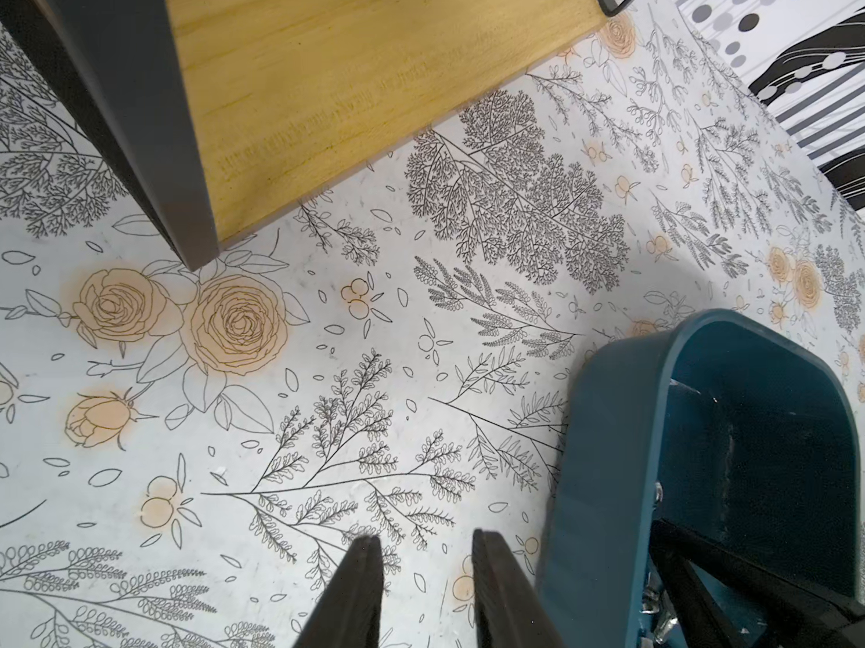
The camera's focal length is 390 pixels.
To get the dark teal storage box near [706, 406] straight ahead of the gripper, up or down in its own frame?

Down

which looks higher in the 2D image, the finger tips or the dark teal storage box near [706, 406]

The dark teal storage box near [706, 406]

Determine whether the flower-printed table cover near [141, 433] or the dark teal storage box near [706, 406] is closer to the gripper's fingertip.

The flower-printed table cover

